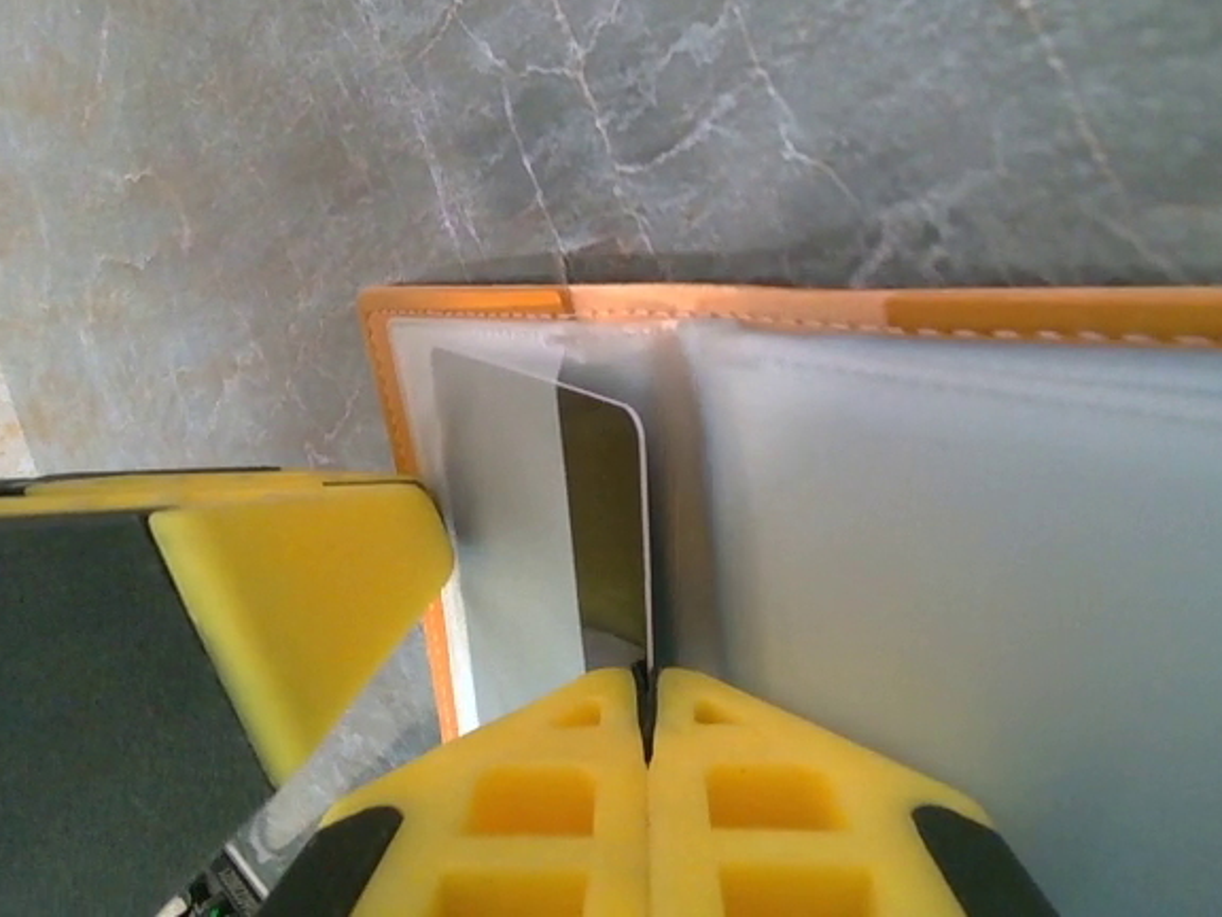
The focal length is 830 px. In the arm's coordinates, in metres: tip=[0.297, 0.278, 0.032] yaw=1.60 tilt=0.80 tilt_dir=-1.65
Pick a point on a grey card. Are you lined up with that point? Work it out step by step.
Grey card: at (508, 516)
Spot straight below the gripper: (708, 676)
Gap right in the image: about -0.038 m
Gap up in the image: about 0.007 m
Image right, in the arm's axes = (cos(yaw), sin(yaw)) = (cos(1.60), sin(1.60)) = (-0.029, 1.000)
Image up, in the arm's axes = (-sin(yaw), cos(yaw)) = (-1.000, -0.029)
Move = gap right * image right + gap up * image up = -0.038 * (-0.029, 1.000) + 0.007 * (-1.000, -0.029) = (-0.006, -0.038) m
New position = tip + move = (0.297, 0.278) + (-0.006, -0.038) = (0.291, 0.240) m
Length of the move = sqrt((-0.006)^2 + (-0.038)^2) = 0.038 m
Lined up (within 0.02 m)? 0.038 >= 0.02, so no
